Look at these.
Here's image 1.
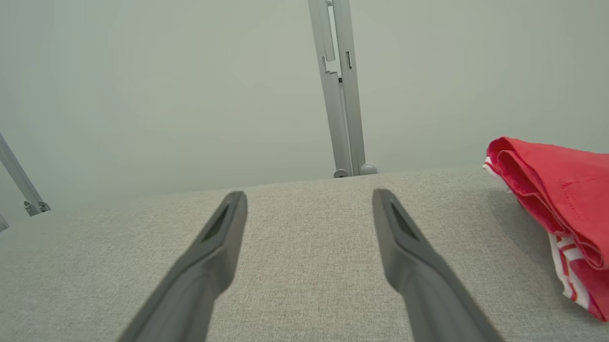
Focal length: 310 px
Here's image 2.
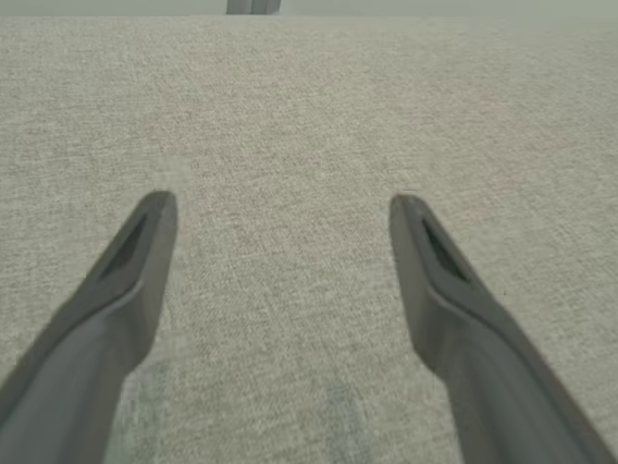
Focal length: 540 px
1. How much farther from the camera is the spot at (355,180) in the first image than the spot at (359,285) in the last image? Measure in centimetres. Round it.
29 cm.
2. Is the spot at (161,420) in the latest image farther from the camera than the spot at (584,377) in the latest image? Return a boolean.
False
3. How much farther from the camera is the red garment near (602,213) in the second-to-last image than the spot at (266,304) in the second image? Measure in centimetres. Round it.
6 cm.
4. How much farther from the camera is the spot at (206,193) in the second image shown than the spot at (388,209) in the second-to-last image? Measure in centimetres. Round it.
8 cm.
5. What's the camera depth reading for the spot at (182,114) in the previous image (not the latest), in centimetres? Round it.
77 cm.
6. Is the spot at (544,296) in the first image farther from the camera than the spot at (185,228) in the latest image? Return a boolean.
True
